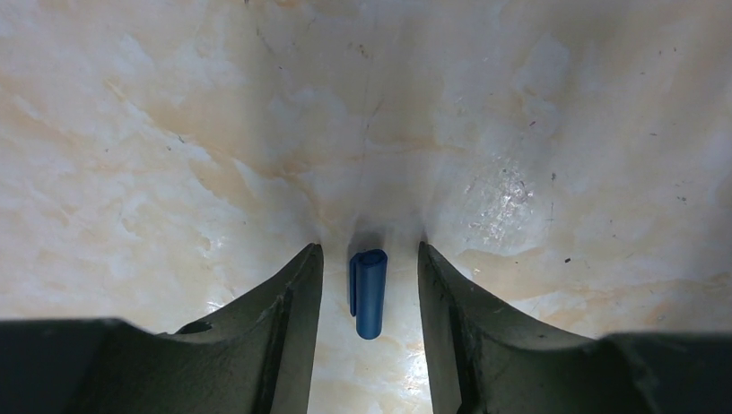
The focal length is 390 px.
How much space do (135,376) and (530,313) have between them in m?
0.16

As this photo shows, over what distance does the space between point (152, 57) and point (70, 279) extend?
0.12m

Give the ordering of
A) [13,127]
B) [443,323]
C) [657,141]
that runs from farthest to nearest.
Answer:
[13,127] → [657,141] → [443,323]

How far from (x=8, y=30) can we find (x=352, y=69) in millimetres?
110

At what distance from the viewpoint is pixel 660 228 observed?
134mm

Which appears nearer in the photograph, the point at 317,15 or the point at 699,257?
the point at 317,15

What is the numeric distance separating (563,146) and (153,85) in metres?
0.14

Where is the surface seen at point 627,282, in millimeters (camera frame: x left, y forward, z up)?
(-101, 147, -29)

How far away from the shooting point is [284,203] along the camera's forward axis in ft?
0.48

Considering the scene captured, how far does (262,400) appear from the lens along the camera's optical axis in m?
0.07

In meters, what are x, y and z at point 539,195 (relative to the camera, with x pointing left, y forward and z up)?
(-0.060, 0.133, 0.004)

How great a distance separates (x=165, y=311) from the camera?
0.597ft

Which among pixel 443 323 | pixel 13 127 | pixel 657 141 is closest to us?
pixel 443 323

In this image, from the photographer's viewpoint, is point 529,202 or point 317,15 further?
point 529,202

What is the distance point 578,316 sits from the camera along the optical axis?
6.25 inches

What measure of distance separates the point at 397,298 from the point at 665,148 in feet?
0.36

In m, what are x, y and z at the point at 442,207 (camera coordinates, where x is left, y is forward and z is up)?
(-0.028, 0.139, 0.000)

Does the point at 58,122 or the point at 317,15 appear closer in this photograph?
the point at 317,15

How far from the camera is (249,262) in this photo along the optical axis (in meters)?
0.16

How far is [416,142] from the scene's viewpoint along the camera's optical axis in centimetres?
12.8

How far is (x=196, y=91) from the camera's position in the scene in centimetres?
12.6

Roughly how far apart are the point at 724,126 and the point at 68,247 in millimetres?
247

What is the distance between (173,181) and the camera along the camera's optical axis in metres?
0.14
